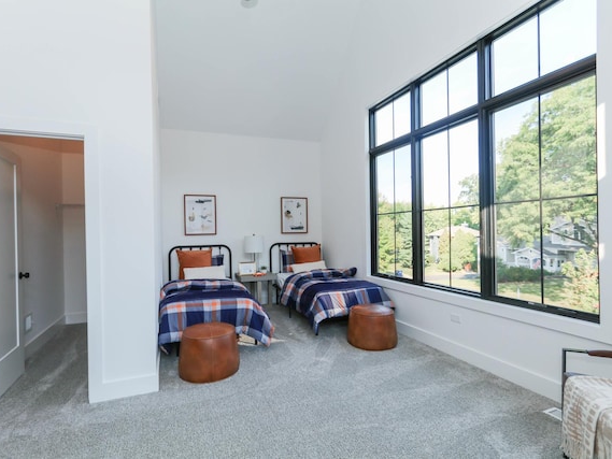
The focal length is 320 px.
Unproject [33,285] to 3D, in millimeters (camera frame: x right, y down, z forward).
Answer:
(-3000, 615, 3471)

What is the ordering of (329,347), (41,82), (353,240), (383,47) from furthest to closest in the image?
1. (353,240)
2. (383,47)
3. (329,347)
4. (41,82)

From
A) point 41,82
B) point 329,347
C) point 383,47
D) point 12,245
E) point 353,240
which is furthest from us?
point 353,240

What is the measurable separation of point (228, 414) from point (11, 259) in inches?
86.7

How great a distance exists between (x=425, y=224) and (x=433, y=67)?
1643mm

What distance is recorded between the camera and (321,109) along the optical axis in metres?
5.36

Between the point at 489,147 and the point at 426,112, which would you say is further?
the point at 426,112

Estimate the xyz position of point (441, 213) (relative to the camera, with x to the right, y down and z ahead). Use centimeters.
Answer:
(143, -17, 348)

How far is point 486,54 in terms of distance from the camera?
2913 millimetres

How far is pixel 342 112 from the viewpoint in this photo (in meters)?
5.03

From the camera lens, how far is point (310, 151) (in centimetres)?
589

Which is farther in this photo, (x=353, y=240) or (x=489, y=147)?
(x=353, y=240)

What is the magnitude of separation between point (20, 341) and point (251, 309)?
6.53ft

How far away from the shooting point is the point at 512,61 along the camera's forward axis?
8.98ft

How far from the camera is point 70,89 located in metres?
2.25

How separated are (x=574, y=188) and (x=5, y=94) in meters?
3.96

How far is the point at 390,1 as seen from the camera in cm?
386

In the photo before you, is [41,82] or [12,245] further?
[12,245]

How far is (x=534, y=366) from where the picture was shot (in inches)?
97.1

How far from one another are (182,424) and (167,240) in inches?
133

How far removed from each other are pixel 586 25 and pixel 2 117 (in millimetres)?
3967

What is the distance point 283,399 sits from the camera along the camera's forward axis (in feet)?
7.71

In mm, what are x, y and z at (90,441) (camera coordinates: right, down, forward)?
(-1262, 1241, 1858)
